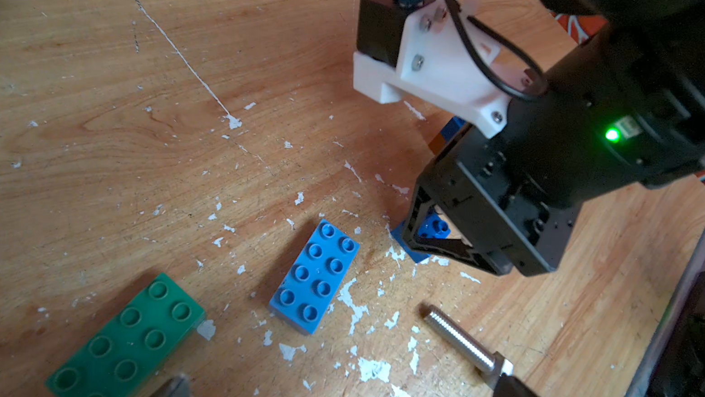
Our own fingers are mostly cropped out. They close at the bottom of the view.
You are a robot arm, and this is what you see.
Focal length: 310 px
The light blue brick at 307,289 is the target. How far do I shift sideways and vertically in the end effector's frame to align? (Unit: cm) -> left: 1.9cm, down: 3.3cm
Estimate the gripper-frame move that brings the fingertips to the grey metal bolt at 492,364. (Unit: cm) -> right: 10.6cm, down: 9.1cm, forward: 8.3cm
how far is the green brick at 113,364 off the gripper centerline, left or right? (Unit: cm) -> left: 10.9cm
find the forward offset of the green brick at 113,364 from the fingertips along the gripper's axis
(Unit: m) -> about 0.039m
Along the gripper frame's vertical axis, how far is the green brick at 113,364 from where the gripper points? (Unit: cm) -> down: 3.8cm
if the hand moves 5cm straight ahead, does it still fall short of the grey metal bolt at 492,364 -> yes
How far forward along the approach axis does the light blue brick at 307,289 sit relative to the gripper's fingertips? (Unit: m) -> about 0.086m
